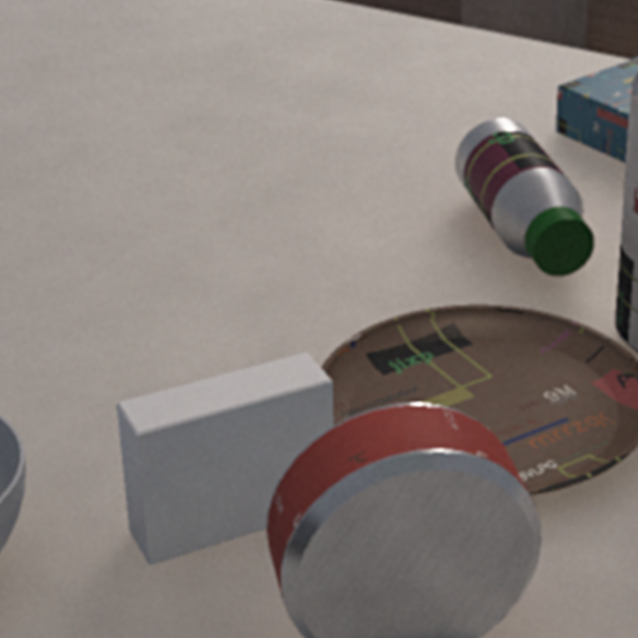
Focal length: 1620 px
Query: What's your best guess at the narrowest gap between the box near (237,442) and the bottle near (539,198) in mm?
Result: 170
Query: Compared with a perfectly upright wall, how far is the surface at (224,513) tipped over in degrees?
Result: 0
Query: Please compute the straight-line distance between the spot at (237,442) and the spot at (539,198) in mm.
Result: 234
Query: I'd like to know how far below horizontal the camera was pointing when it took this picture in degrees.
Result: 31
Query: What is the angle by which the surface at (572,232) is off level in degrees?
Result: 90
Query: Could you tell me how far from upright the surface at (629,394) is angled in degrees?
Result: 62
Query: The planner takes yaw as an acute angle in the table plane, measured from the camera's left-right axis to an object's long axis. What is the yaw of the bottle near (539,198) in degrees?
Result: 77
